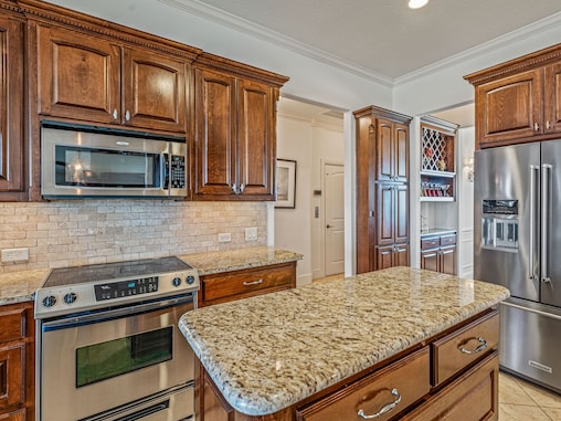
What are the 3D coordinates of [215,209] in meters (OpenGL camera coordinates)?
(-0.56, 0.01, -2.86)

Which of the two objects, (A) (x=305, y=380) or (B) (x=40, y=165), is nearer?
(A) (x=305, y=380)

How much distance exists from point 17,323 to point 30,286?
0.64ft

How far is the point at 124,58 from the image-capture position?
2125 millimetres

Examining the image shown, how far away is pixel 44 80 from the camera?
1.91 metres

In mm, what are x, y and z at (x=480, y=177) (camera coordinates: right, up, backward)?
(1685, 276, -2584)

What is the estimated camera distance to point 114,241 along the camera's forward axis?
2.42m

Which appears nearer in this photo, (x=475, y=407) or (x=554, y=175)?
(x=475, y=407)

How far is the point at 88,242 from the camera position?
233 cm

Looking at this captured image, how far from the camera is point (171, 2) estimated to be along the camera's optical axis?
2.59 metres

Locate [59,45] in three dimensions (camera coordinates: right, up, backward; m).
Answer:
(-1.26, 0.94, -1.95)

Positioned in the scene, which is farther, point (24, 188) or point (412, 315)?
point (24, 188)

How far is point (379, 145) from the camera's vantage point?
143 inches

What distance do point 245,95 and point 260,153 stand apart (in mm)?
467

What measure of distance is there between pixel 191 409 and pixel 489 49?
4081 millimetres

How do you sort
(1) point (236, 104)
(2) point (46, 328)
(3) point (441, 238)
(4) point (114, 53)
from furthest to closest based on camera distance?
(3) point (441, 238)
(1) point (236, 104)
(4) point (114, 53)
(2) point (46, 328)

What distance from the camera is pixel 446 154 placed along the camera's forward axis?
5214 millimetres

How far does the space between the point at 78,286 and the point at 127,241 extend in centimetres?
76

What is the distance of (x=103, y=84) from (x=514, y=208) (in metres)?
2.99

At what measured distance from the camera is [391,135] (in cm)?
375

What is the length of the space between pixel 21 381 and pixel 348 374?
5.66 feet

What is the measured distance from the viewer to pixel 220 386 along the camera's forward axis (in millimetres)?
736

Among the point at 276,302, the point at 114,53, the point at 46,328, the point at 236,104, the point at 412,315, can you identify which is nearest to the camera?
the point at 412,315
